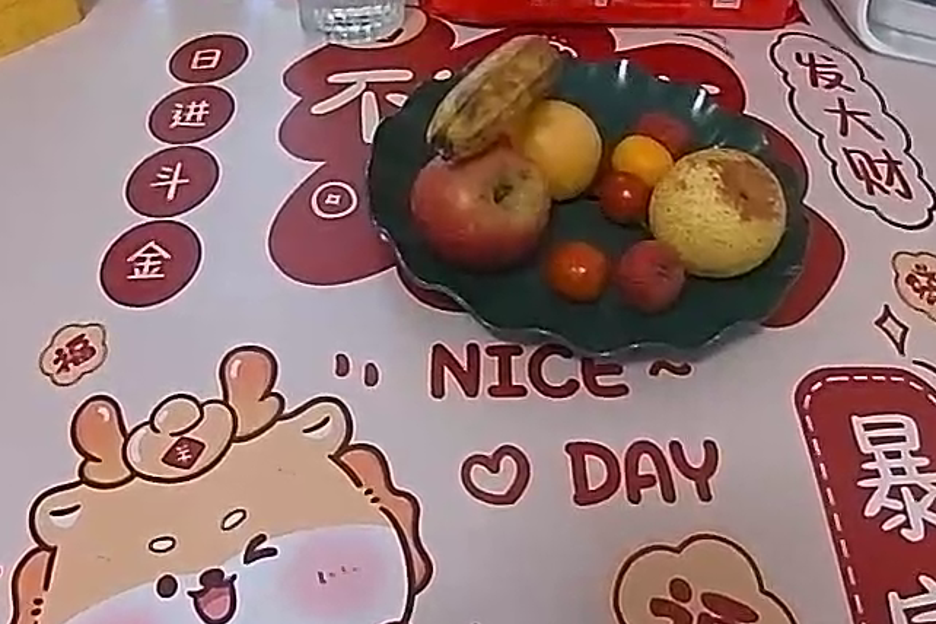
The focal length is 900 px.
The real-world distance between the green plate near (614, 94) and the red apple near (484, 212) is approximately 18 cm.
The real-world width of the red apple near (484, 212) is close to 6 cm.
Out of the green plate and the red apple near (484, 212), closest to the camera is the red apple.
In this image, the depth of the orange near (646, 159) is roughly 46 cm.
